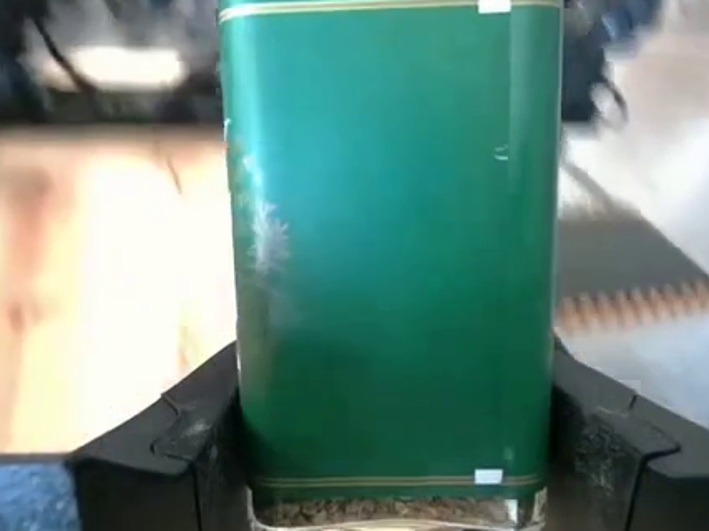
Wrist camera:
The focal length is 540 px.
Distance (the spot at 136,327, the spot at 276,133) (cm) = 30.4
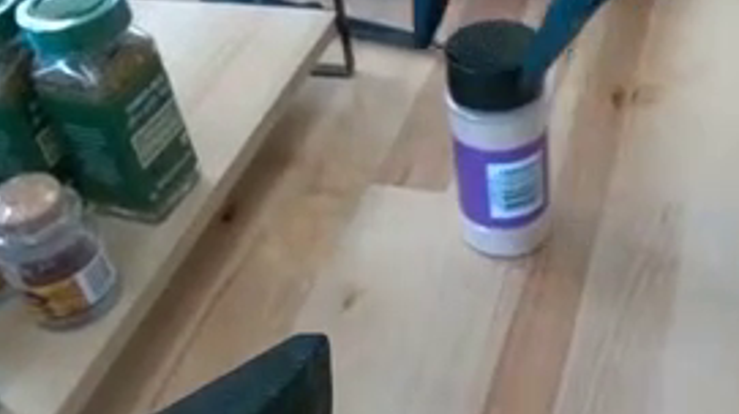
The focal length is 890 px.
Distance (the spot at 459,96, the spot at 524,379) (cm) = 13.0
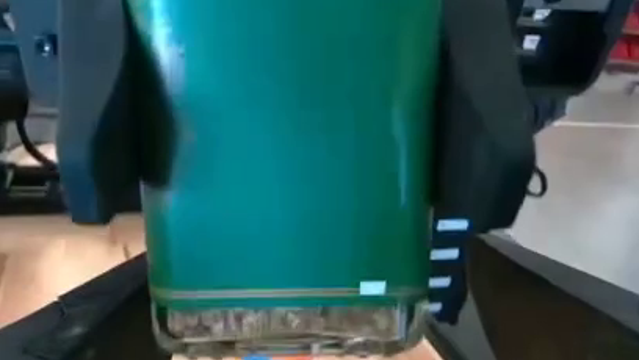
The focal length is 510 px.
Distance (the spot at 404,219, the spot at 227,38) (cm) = 3.7
